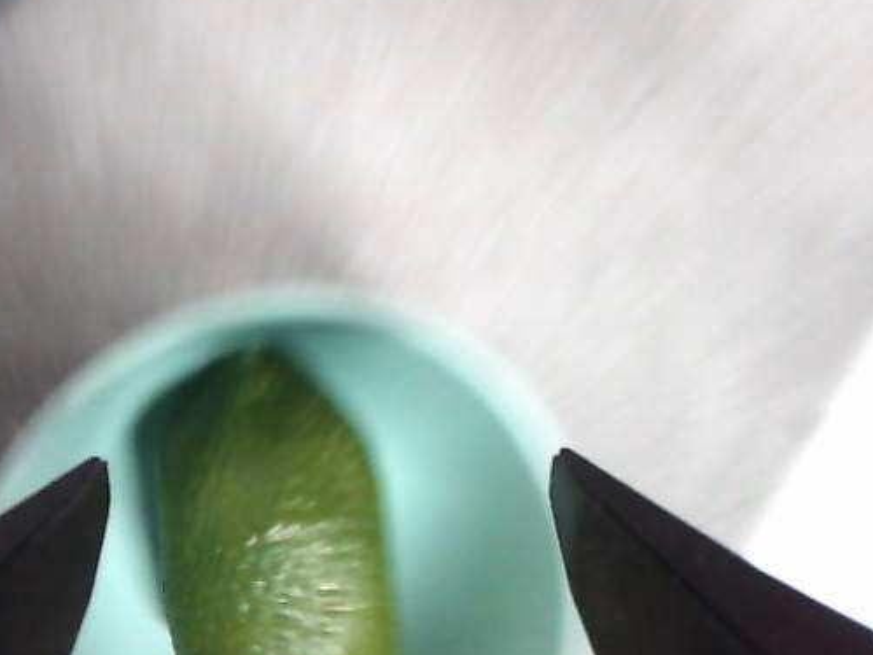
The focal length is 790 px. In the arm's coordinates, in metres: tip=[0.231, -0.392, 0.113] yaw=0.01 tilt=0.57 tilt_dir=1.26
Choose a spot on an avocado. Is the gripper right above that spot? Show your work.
Avocado: pixel (277, 566)
Going straight down, the gripper lands at: (299, 463)
Error right in the image ≈ -0.005 m
Error up in the image ≈ -0.020 m
Image right, in the arm's axes = (cos(yaw), sin(yaw)) = (cos(0.01), sin(0.01)) = (1.000, 0.010)
Image up, in the arm's axes = (-sin(yaw), cos(yaw)) = (-0.010, 1.000)
Move = error right * image right + error up * image up = -0.005 * (1.000, 0.010) + (-0.020) * (-0.010, 1.000) = (-0.005, -0.020) m
New position = tip + move = (0.231, -0.392) + (-0.005, -0.020) = (0.226, -0.412) m
Length of the move = sqrt((-0.005)^2 + (-0.020)^2) = 0.021 m
Lined up (within 0.02 m)? 0.021 >= 0.02, so no
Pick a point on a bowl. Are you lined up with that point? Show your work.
Bowl: pixel (460, 443)
Going straight down, the gripper lands at: (299, 463)
Error right in the image ≈ 0.038 m
Error up in the image ≈ 0.004 m
Image right, in the arm's axes = (cos(yaw), sin(yaw)) = (cos(0.01), sin(0.01)) = (1.000, 0.010)
Image up, in the arm's axes = (-sin(yaw), cos(yaw)) = (-0.010, 1.000)
Move = error right * image right + error up * image up = 0.038 * (1.000, 0.010) + 0.004 * (-0.010, 1.000) = (0.038, 0.004) m
New position = tip + move = (0.231, -0.392) + (0.038, 0.004) = (0.269, -0.388) m
Length of the move = sqrt(0.038^2 + 0.004^2) = 0.038 m
Lined up (within 0.02 m)? 0.038 >= 0.02, so no
